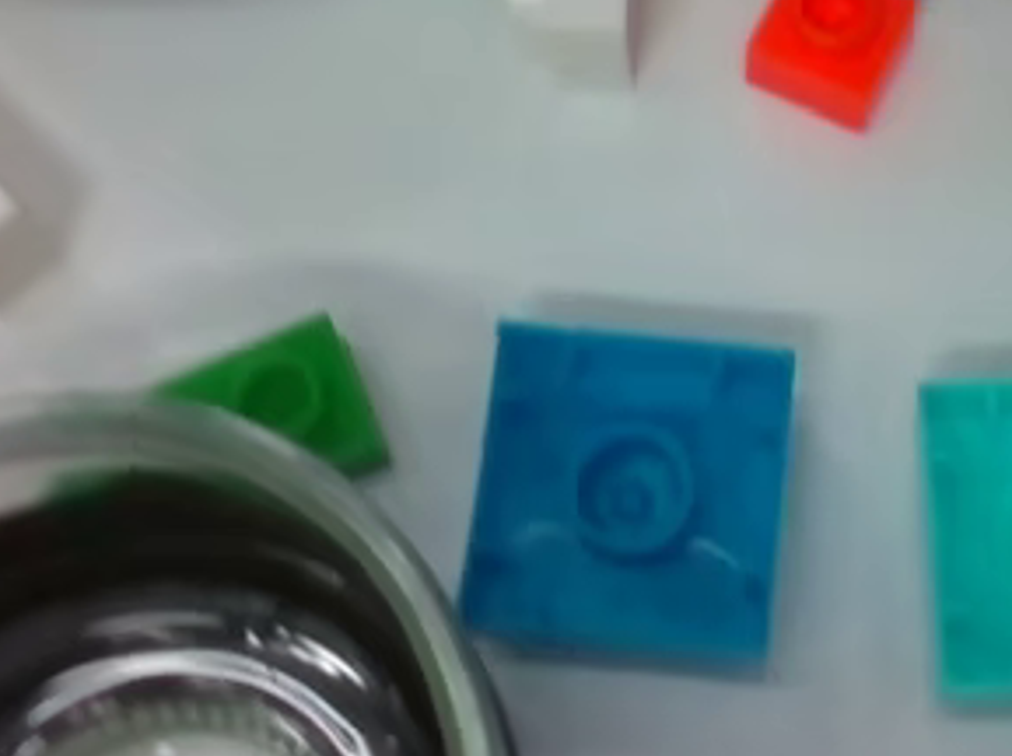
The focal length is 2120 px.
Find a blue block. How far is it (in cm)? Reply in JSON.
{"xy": [635, 449], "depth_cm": 22.2}
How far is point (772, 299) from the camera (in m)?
0.239
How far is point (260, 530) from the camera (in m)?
0.197
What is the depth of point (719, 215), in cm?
24.3
